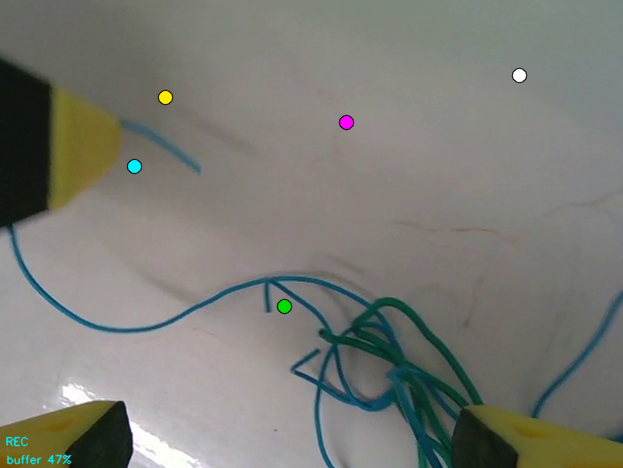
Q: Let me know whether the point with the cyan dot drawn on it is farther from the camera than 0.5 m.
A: Nope
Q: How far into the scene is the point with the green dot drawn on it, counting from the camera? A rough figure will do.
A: 0.18 m
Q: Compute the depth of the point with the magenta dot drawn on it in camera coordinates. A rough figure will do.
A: 0.20 m
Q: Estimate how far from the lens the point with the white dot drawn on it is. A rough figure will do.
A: 0.19 m
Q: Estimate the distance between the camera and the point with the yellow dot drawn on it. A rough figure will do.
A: 0.21 m
